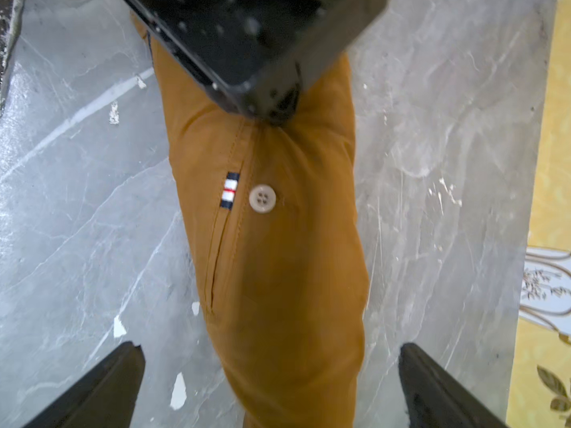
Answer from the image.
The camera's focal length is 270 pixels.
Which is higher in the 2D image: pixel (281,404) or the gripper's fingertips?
the gripper's fingertips
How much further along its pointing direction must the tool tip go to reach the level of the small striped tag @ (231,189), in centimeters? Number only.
5.9
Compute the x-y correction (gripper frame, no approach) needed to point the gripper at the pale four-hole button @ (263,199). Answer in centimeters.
left by 0.1, up by 3.1
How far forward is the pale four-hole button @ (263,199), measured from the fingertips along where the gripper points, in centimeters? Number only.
5.5
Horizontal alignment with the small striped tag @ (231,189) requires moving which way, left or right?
left
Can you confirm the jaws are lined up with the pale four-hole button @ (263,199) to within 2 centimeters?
no
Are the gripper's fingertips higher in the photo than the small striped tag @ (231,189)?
no
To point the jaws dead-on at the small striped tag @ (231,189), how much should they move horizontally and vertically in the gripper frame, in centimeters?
left by 1.6, up by 3.5
